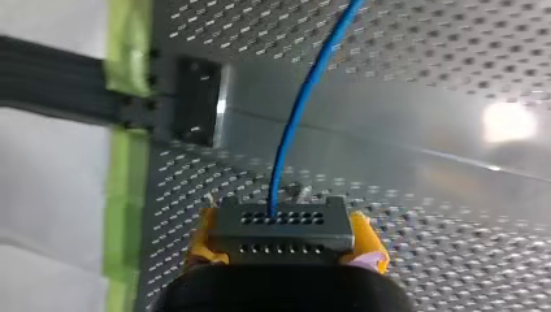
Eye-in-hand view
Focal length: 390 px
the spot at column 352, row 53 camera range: 413 mm
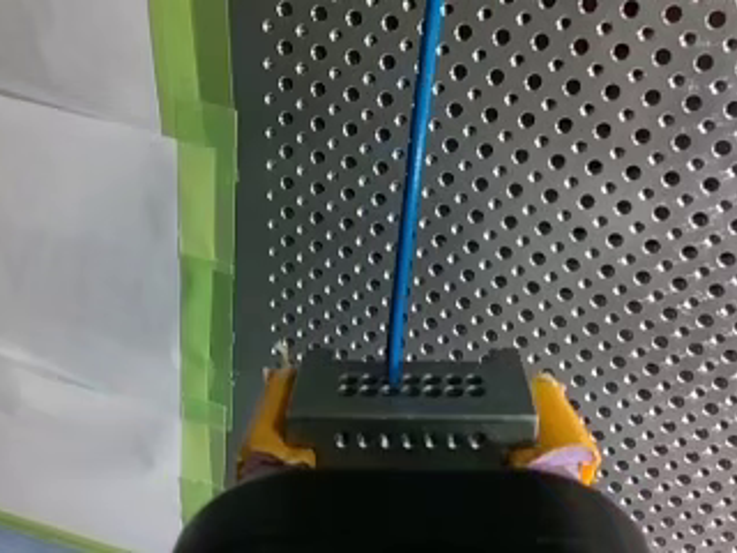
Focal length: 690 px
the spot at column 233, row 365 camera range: 521 mm
